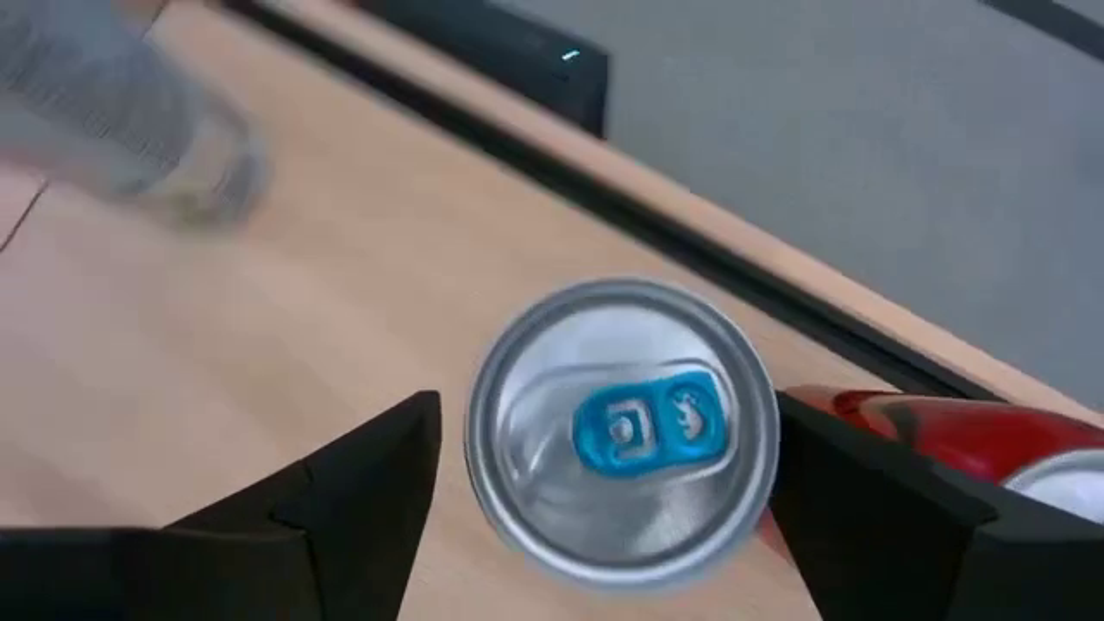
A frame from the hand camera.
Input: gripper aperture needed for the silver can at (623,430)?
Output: I'd put it at 5.0 centimetres.
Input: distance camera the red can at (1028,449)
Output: It's 10.4 centimetres away.
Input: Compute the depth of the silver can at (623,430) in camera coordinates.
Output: Approximately 9.0 centimetres.
